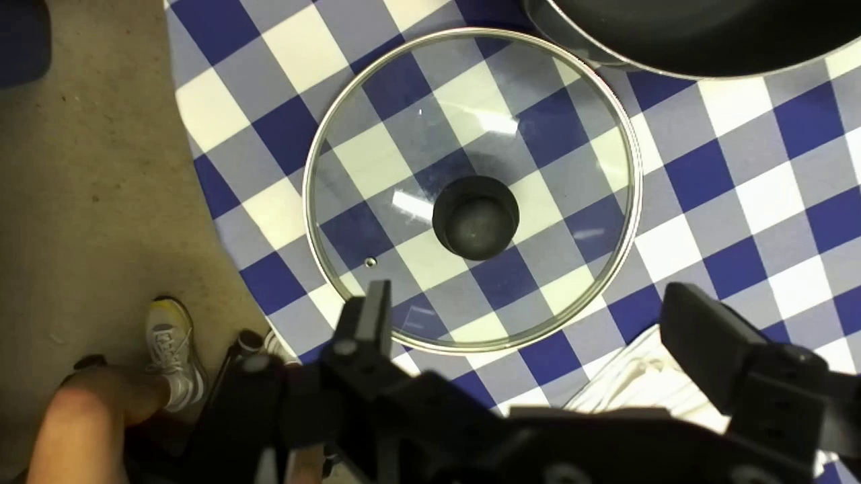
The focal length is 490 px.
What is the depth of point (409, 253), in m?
0.38
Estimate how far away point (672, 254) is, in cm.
38.3
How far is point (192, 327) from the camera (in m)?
1.18
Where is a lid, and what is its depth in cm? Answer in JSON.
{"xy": [473, 177], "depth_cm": 32.8}
